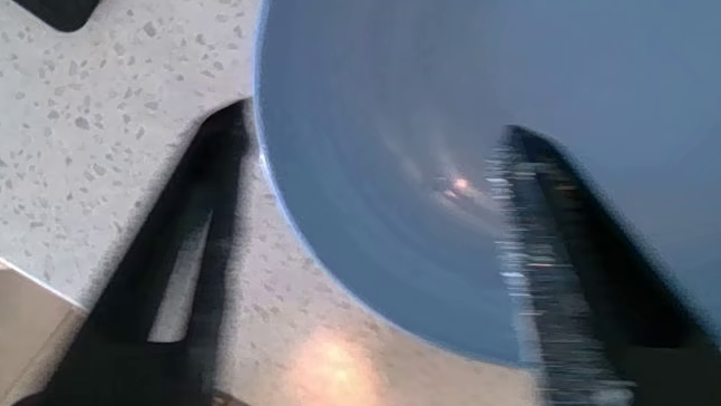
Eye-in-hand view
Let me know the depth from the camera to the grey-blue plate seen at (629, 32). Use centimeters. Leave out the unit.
22.6

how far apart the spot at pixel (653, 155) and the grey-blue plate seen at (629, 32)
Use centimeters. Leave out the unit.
4.4

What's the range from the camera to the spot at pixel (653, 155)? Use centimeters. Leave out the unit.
24.7

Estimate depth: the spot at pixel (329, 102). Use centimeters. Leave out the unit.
22.5

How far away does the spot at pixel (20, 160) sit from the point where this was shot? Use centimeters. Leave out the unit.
25.5

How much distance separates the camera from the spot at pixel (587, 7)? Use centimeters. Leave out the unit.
22.1

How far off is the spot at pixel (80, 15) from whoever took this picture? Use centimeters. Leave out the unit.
22.1

